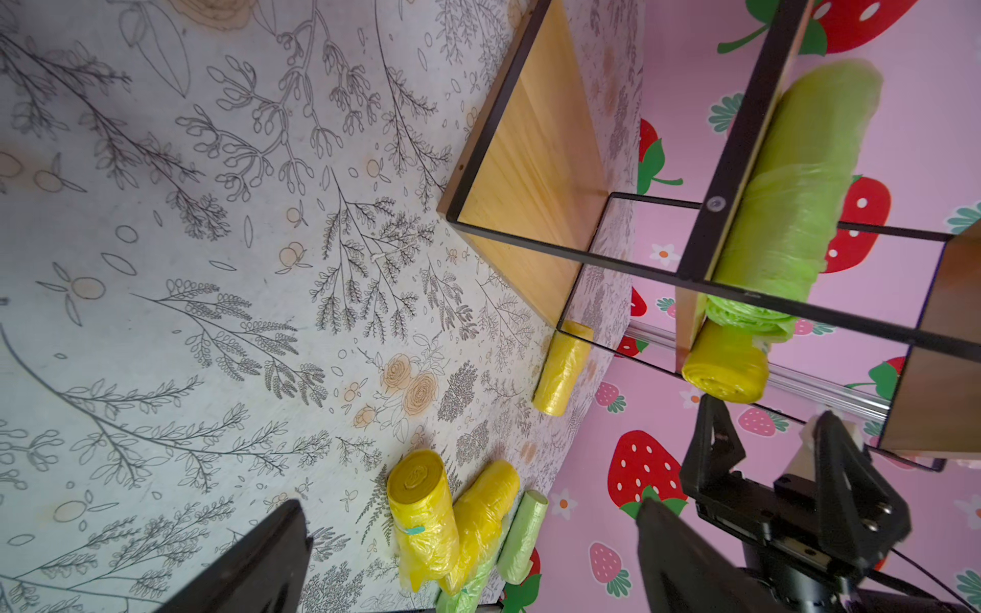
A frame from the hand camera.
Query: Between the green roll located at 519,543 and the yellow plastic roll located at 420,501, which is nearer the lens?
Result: Should be the yellow plastic roll.
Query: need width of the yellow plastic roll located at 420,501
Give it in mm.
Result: I'd estimate 53 mm.
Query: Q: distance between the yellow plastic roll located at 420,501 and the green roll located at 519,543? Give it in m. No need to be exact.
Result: It comes to 0.40 m.
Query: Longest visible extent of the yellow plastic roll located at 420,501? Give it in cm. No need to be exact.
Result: About 12 cm.
